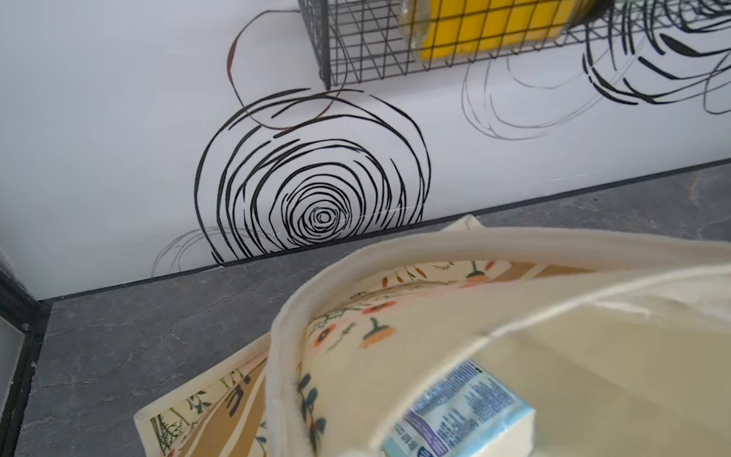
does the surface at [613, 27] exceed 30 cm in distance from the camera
Yes.
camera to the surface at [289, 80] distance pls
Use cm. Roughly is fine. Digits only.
42
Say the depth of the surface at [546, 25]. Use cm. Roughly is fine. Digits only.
24
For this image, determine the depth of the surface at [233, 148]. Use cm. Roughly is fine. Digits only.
45
